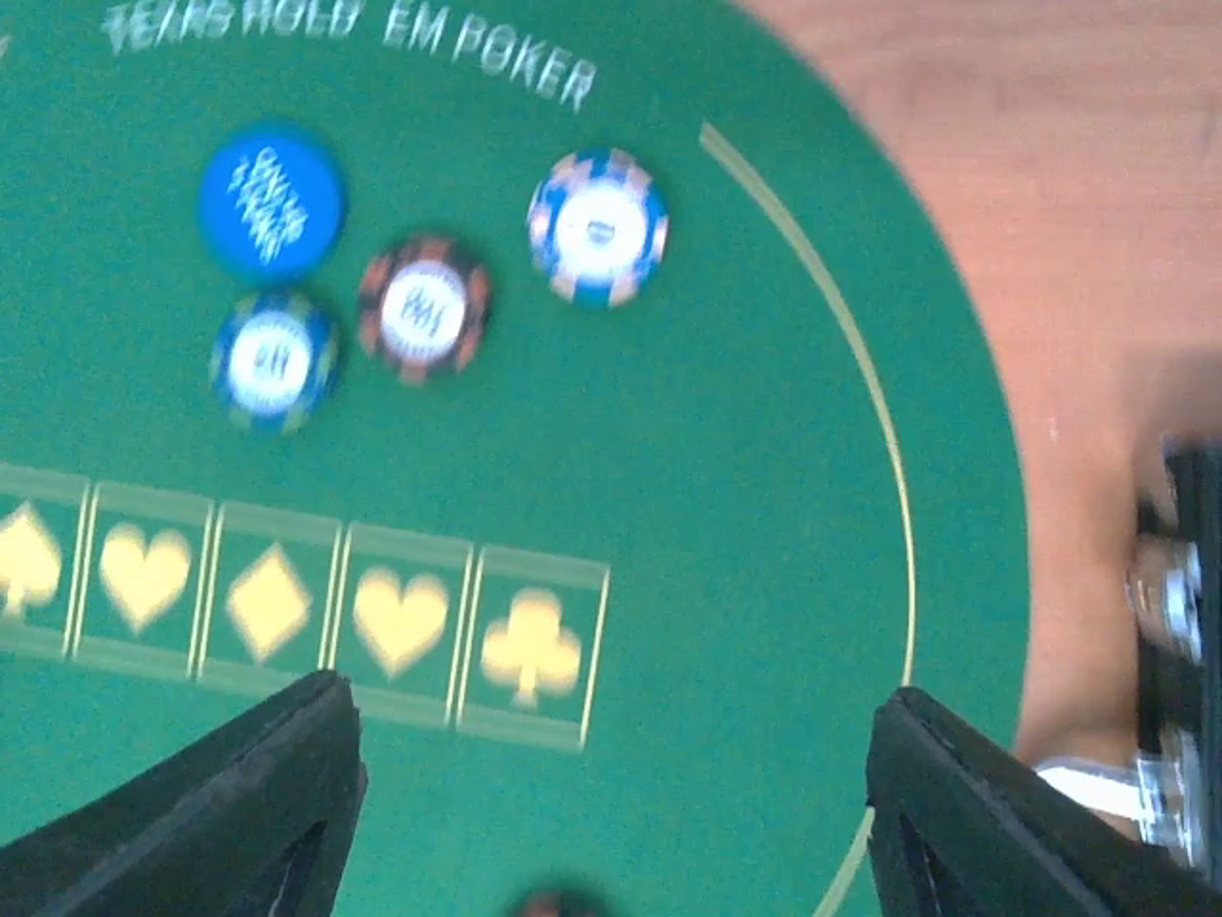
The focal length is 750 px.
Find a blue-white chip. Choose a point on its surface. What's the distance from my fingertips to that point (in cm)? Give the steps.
Where the fingertips would meet: pixel (620, 722), depth ≈ 9.5 cm
Blue-white chip: pixel (596, 220), depth ≈ 22.9 cm
Forward = object depth − fingertip depth = 22.9 − 9.5 = 13.4 cm
Right of the fingertips ≈ -0.6 cm
Down from the fingertips ≈ -10.6 cm
Distance = √(forward² + right² + down²) = √(13.4² + (-0.6)² + (-10.6)²) = 17.1 cm
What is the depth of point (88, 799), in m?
0.257
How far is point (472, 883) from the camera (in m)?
0.249
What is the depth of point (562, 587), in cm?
24.3
